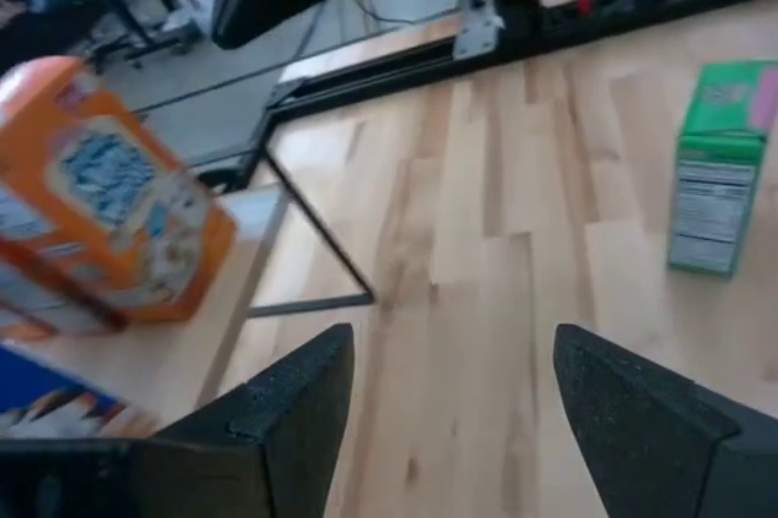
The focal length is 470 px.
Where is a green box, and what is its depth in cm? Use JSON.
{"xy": [738, 91], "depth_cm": 25.6}
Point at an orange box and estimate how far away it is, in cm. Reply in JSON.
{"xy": [65, 178], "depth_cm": 20.2}
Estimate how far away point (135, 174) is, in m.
0.234
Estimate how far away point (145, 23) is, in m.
4.009
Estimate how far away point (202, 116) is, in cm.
287.9
